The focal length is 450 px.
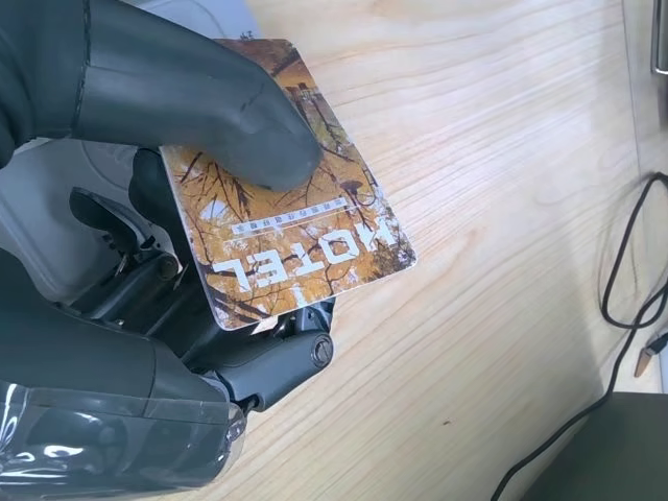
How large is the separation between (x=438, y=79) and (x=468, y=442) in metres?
0.259

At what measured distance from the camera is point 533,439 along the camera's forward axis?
1.299 feet

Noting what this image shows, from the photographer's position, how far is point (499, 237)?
1.154 ft

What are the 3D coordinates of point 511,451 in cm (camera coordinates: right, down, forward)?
(14.4, 16.4, 37.6)

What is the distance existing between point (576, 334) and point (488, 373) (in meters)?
0.135

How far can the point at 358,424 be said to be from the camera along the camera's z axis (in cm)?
27.4

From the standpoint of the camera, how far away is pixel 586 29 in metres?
0.410

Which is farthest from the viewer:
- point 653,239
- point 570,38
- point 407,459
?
point 653,239

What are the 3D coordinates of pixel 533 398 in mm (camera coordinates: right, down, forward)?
(169, 126, 394)

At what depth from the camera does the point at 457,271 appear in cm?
32.3

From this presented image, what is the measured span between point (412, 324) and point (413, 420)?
0.216ft

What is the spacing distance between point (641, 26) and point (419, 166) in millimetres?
350

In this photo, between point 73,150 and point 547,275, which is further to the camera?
point 547,275

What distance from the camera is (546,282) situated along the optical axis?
39.5cm

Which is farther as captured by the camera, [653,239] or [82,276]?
[653,239]

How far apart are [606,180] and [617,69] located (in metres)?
0.105

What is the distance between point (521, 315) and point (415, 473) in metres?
0.153

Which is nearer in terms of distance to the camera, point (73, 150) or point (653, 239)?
point (73, 150)

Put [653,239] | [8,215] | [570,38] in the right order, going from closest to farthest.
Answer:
[8,215], [570,38], [653,239]

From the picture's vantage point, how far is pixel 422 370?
0.306 metres

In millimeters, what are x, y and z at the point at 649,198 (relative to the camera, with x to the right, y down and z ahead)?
(340, -56, 513)

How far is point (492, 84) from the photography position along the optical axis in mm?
336

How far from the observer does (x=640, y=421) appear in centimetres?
39.4
